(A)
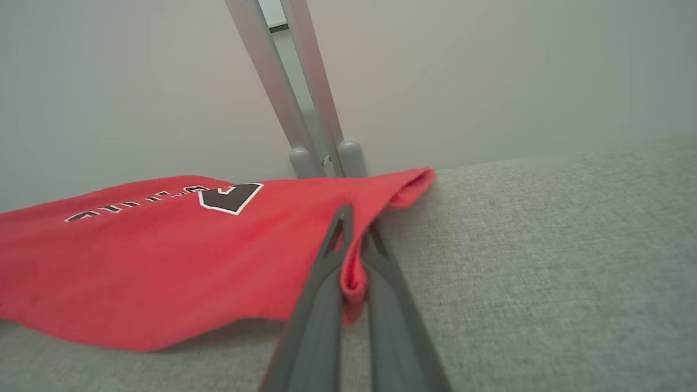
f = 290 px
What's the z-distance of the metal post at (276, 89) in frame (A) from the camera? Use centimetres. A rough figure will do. about 43 centimetres
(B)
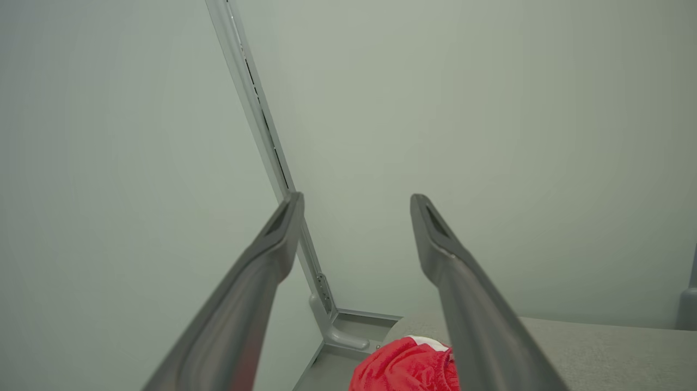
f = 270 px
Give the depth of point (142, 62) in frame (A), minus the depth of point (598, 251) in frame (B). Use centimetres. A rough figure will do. -16 centimetres
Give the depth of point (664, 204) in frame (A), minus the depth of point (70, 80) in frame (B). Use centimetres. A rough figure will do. -22 centimetres
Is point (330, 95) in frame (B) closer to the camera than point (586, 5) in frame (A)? no
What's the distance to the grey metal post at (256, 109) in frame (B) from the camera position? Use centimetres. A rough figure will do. about 67 centimetres
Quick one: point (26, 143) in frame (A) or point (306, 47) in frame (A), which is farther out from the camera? point (26, 143) in frame (A)
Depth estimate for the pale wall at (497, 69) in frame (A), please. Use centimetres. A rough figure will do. about 39 centimetres
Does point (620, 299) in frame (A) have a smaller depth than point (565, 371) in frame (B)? yes
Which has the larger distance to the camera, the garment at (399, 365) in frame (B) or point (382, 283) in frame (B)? point (382, 283) in frame (B)
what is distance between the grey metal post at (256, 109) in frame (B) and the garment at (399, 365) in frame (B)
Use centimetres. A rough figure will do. about 62 centimetres
